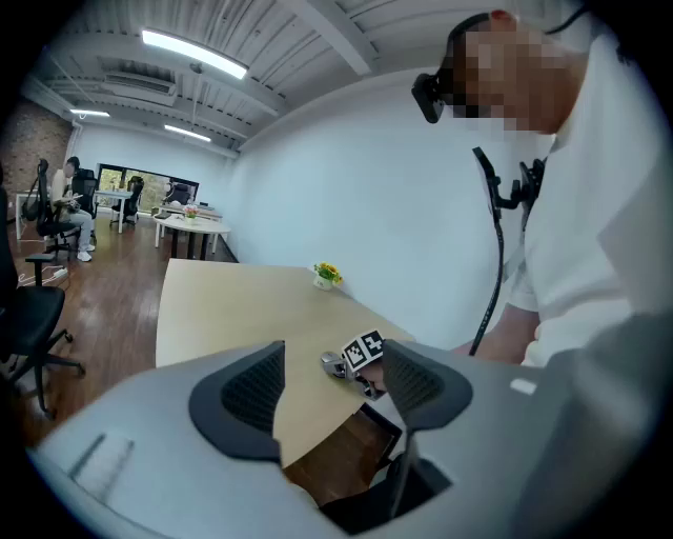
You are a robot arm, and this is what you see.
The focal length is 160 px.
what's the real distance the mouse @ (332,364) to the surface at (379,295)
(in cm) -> 65.2 centimeters.
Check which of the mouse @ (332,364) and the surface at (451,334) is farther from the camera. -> The surface at (451,334).
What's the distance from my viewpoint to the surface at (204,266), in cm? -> 74.7 centimeters.
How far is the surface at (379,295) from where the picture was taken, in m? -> 0.971 meters.
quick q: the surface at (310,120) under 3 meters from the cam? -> Yes.
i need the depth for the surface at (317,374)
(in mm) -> 403 millimeters.
